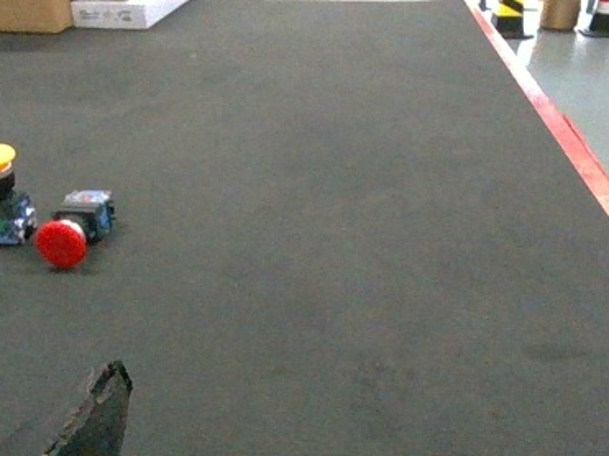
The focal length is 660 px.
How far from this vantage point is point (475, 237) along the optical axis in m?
0.57

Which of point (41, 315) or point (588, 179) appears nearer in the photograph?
point (41, 315)

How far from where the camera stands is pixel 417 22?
125.8 cm

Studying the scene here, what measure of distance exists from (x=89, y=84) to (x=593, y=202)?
2.239 ft

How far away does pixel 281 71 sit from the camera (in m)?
0.99

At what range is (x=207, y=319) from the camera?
46.5 cm

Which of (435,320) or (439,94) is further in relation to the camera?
(439,94)

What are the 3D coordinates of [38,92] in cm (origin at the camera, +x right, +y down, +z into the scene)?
(-35.9, -18.4, 91.3)

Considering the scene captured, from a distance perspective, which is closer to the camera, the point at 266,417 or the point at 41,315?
the point at 266,417

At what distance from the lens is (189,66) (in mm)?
1013

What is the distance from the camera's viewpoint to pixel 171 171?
69.0cm

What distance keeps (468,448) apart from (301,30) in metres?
0.98

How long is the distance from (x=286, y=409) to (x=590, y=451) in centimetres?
17.3

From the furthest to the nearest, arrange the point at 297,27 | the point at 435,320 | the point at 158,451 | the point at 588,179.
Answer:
the point at 297,27
the point at 588,179
the point at 435,320
the point at 158,451

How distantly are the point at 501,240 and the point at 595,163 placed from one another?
226mm

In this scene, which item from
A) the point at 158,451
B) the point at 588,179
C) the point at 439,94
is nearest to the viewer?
the point at 158,451

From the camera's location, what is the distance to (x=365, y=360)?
42.6cm

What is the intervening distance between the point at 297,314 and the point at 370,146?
32.8cm

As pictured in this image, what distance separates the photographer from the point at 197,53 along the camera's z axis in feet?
3.53

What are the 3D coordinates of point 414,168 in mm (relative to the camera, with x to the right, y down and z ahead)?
(117, -64, 699)

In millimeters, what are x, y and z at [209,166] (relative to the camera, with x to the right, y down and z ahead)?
(-99, -65, 700)

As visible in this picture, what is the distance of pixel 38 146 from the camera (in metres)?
0.74

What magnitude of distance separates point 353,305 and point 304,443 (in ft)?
0.44
